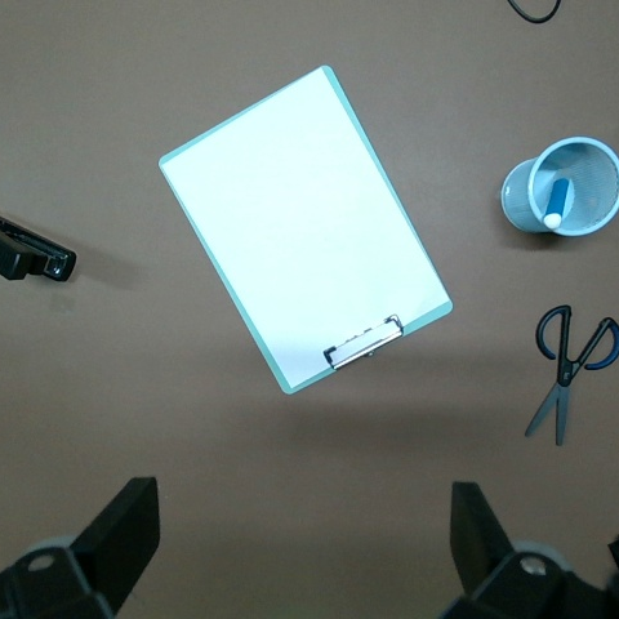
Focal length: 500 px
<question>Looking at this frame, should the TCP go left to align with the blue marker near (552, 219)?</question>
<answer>No.</answer>
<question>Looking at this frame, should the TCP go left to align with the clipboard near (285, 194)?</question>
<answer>Yes.</answer>
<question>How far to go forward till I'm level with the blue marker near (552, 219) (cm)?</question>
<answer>29.5</answer>
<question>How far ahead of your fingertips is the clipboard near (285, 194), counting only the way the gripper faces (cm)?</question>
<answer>42.1</answer>
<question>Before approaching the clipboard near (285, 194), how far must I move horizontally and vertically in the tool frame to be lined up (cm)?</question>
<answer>left 4.9; up 14.5</answer>
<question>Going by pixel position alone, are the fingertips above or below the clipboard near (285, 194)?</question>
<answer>Below.</answer>
